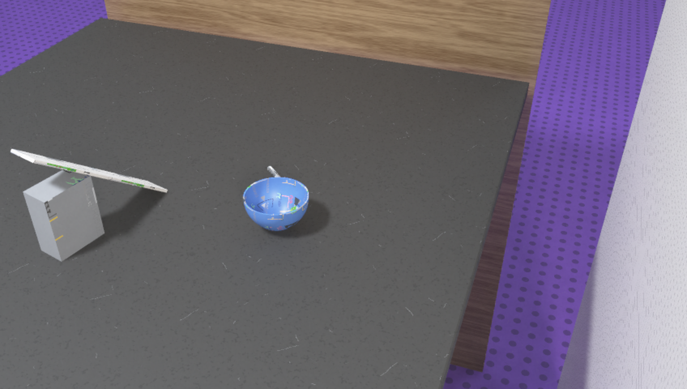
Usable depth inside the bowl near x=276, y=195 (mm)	44 millimetres
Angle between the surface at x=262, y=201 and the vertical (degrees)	34°
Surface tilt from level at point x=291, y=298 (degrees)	0°
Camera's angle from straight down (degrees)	55°
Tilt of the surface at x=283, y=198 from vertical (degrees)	34°
